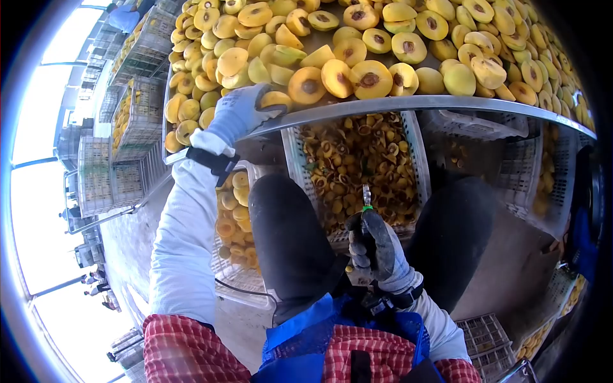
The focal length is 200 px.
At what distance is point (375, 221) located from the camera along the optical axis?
0.258m

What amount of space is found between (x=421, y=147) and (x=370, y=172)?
7.10 inches

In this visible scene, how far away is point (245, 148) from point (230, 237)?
1.357 feet

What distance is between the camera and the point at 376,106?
26.6cm

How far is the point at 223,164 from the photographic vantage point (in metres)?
0.299

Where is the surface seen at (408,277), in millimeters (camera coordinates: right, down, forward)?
(156, 118, 247)

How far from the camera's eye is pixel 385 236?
252 mm

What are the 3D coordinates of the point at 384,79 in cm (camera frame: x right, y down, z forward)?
(13.4, -19.8, 26.4)

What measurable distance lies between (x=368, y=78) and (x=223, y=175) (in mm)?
301

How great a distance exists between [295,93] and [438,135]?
58.2 centimetres

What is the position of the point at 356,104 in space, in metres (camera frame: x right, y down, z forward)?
(0.081, -0.148, 0.277)

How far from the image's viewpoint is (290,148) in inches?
20.46

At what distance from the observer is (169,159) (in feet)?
1.487

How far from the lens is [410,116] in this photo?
399 millimetres

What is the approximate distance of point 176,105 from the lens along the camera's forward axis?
404 mm

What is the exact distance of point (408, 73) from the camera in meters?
0.233

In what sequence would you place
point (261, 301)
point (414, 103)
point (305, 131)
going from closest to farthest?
point (414, 103), point (305, 131), point (261, 301)

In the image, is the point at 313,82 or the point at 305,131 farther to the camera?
the point at 305,131

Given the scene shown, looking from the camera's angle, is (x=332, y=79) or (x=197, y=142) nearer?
(x=197, y=142)

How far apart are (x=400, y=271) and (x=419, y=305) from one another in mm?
78

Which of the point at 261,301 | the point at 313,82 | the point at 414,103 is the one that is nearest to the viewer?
the point at 414,103

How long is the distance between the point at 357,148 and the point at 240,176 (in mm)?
397

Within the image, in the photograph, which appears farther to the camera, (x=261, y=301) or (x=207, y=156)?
(x=261, y=301)
